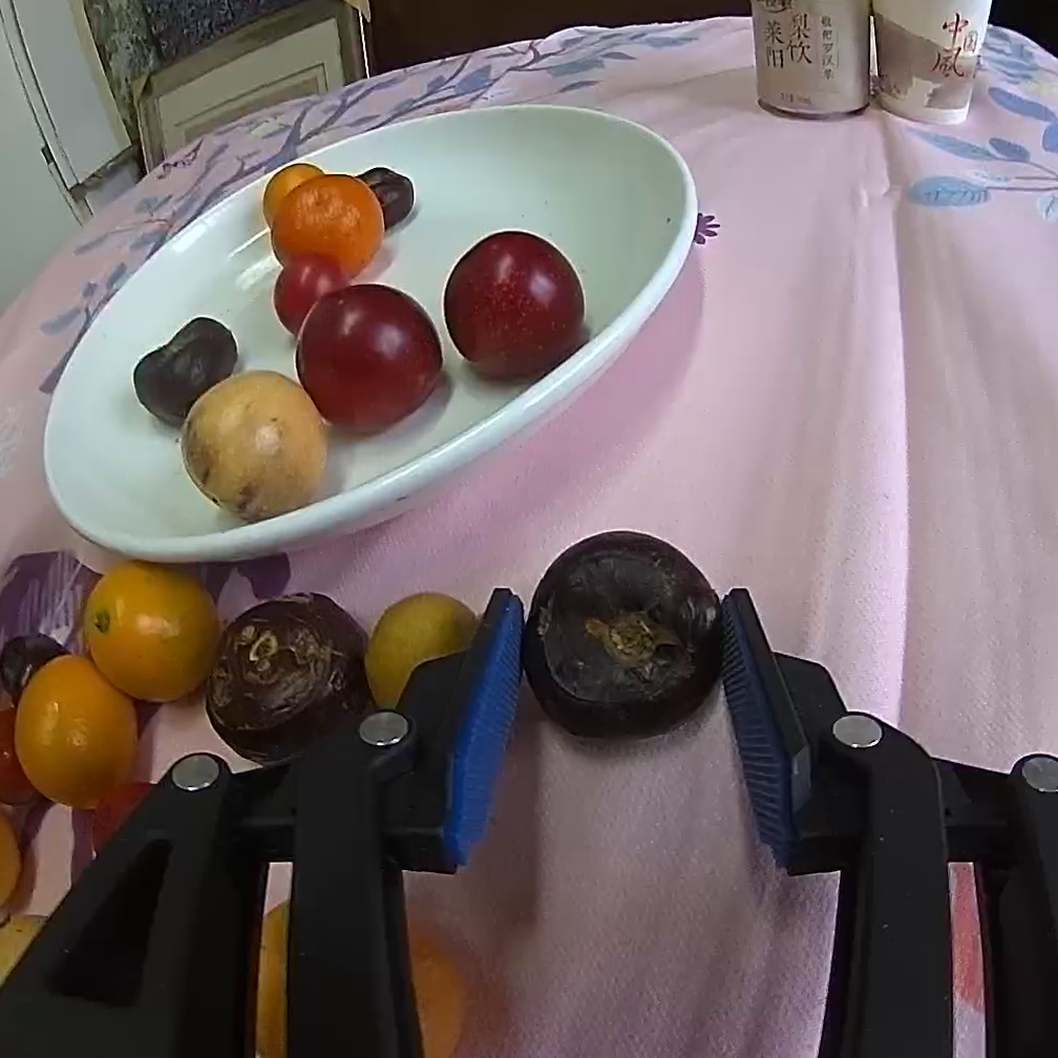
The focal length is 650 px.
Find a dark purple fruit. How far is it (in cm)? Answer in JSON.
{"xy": [621, 647], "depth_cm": 10.9}
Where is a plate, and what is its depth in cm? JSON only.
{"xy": [593, 183], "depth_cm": 23.8}
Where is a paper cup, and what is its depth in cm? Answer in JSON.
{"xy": [931, 12], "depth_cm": 23.3}
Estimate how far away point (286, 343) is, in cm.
21.5
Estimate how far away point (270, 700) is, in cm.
11.0
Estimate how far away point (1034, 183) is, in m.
0.223
